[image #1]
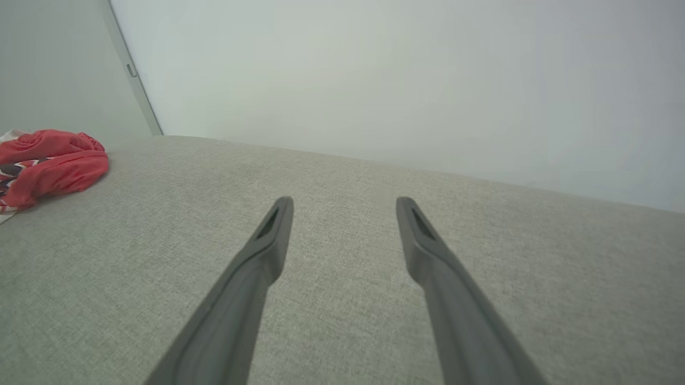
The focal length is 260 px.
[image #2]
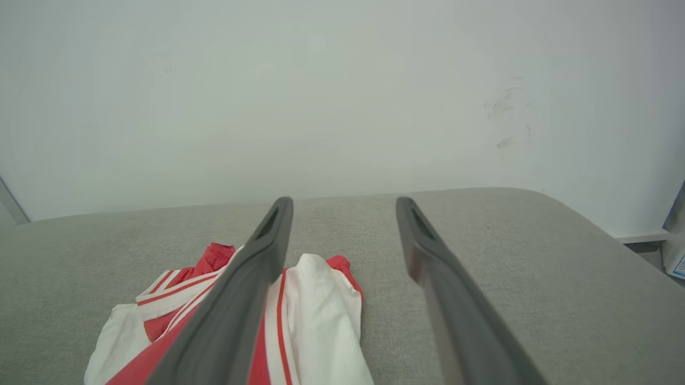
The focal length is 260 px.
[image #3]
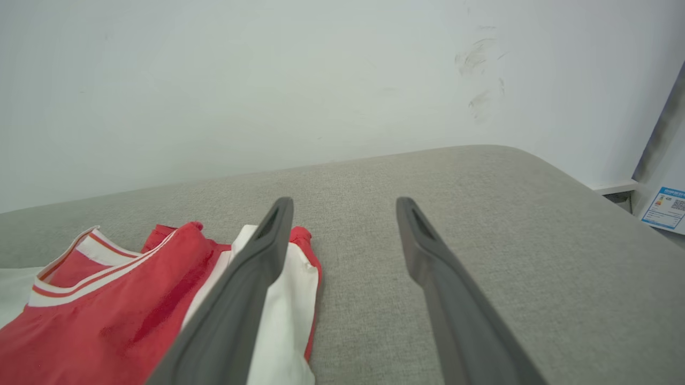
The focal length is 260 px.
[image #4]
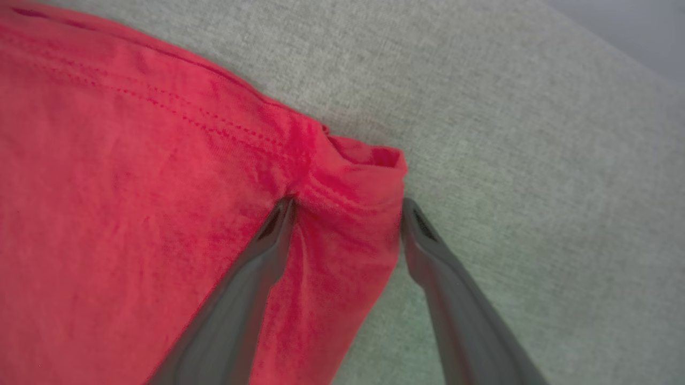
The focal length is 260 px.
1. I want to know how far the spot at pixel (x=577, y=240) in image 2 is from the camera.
12.4 in.
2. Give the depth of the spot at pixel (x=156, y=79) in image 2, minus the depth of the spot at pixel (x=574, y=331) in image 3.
16.3 in.
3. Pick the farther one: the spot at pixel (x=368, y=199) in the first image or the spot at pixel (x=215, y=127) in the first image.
The spot at pixel (x=215, y=127) in the first image.
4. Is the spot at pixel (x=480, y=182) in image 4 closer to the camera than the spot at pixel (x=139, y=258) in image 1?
Yep.
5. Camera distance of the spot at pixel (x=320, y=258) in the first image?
7.6 in.
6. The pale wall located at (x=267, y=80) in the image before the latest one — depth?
21.3 in.
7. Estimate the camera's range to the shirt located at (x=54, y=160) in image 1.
11.5 in.
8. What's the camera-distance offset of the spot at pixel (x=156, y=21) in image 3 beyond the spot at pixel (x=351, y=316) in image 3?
11.2 in.
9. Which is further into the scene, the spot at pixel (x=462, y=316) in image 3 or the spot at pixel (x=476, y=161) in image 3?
The spot at pixel (x=476, y=161) in image 3.
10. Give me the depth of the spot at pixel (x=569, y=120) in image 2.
22.8 in.
